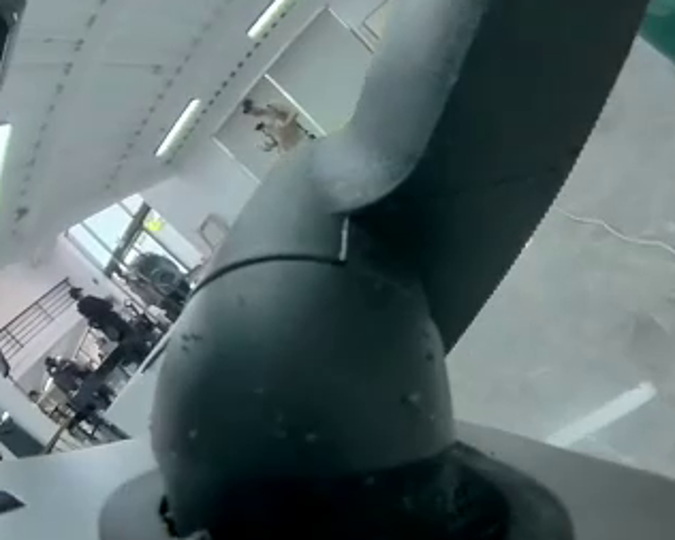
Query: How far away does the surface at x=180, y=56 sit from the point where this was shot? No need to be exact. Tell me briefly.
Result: Depth: 12 feet.
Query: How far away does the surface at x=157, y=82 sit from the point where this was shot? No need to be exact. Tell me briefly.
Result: Estimated at 12 feet.
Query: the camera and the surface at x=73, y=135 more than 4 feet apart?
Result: Yes.
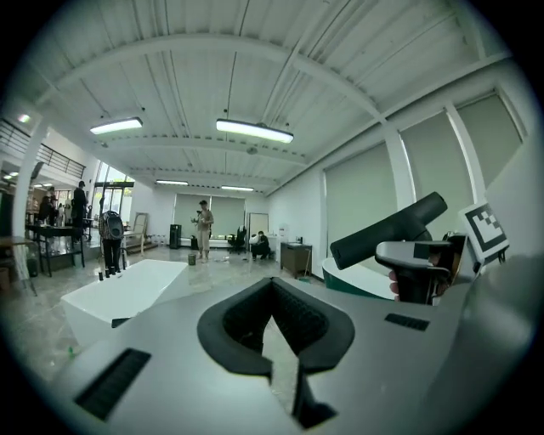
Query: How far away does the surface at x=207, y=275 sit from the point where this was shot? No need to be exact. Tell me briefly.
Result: Depth: 9 feet.
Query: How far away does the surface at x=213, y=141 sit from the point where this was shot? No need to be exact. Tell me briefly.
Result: Estimated at 8 feet.
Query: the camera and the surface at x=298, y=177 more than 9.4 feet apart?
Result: Yes.
